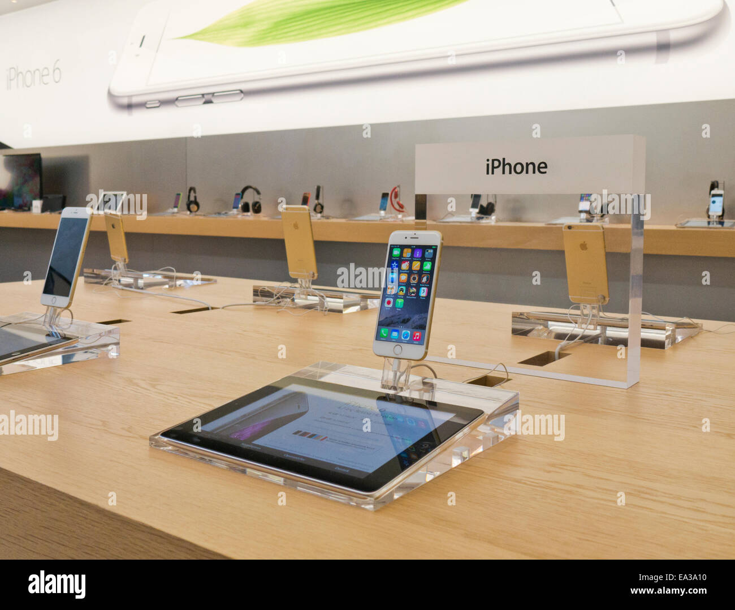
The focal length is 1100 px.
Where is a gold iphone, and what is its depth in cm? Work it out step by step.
Pixel: (586, 263)
Edges: (580, 223), (591, 304)
Size in the image = √((591 − 580)² + (304 − 223)²) = 82 px
Real size ≈ 11.6 cm
Depth = focal length × real size ÷ size in the image = 1100 × 11.6 ÷ 82 = 155.6 cm
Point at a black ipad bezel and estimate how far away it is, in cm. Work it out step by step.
Pixel: (314, 470)
Edges: (159, 435), (479, 417)
Size in the image = √((479 − 159)² + (435 − 417)²) = 321 px
Real size ≈ 30.4 cm
Depth = focal length × real size ÷ size in the image = 1100 × 30.4 ÷ 321 = 104.2 cm
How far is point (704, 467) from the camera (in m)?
1.032
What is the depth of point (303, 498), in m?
0.973
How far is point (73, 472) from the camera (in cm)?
102.0
